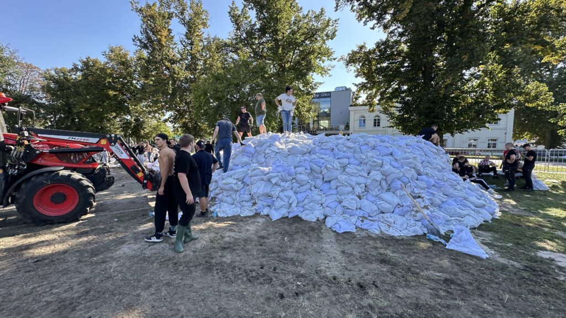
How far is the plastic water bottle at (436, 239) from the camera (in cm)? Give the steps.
Edges: (426, 235), (447, 243)
Real size ~ 40.3 cm
Size in pixels = sqrt((447 - 426)**2 + (243 - 235)**2) = 22 px
Focal length ~ 230 px
Depth = focal length * real size / size in pixels = 230 * 40.3 / 22 = 421.3 cm
